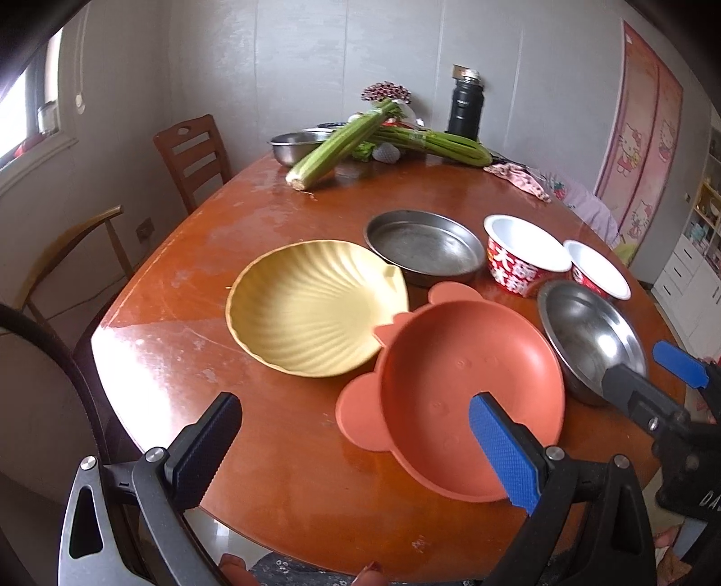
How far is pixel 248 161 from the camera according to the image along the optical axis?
1119 mm

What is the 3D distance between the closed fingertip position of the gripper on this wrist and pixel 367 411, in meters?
0.02

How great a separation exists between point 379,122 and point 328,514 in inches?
26.39

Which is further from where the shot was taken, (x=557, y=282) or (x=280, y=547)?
(x=557, y=282)

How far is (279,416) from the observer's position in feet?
0.56

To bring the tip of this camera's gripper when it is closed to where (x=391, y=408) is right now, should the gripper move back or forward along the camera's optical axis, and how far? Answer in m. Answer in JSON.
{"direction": "forward", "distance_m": 0.024}

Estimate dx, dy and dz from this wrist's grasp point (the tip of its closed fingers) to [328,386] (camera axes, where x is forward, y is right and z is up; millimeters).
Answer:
(58, -20, -15)

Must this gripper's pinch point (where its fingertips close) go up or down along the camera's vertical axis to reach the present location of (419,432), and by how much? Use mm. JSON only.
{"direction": "down", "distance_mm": 38}

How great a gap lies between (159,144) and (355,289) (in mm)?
1010

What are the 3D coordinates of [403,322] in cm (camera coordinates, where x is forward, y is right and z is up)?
(18.9, 3.2, -0.5)

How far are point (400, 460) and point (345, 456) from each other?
44mm

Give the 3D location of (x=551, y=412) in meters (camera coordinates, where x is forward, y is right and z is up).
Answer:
(0.149, 0.135, -0.068)

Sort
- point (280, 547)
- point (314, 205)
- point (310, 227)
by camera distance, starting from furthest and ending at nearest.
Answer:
point (314, 205) → point (310, 227) → point (280, 547)

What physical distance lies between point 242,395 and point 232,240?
0.22m

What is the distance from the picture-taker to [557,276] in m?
0.23

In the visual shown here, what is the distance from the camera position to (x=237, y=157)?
109.7 cm

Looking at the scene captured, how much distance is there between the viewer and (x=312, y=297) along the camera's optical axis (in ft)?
0.80

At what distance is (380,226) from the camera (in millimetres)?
327

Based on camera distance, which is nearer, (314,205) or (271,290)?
(271,290)

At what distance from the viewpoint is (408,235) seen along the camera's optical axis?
330 mm

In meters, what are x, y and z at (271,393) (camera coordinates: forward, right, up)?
(0.182, -0.060, -0.055)

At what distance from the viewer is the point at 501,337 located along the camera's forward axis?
0.20 m

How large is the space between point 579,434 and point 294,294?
27.7cm

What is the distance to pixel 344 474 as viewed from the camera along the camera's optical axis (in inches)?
5.74

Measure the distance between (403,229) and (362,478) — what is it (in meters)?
0.29

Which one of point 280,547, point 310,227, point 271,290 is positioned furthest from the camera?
point 310,227

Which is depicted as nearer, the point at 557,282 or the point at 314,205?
the point at 557,282
